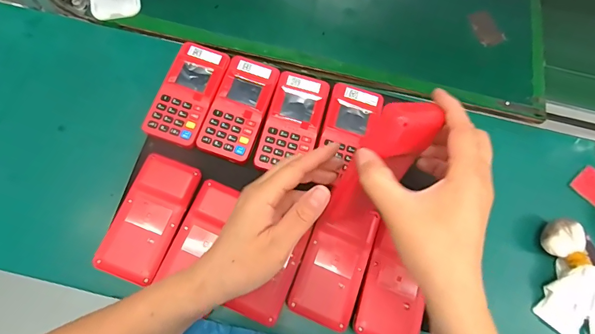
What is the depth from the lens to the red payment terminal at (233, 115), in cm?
42.5
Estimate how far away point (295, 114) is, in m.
0.418
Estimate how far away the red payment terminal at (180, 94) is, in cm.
42.6
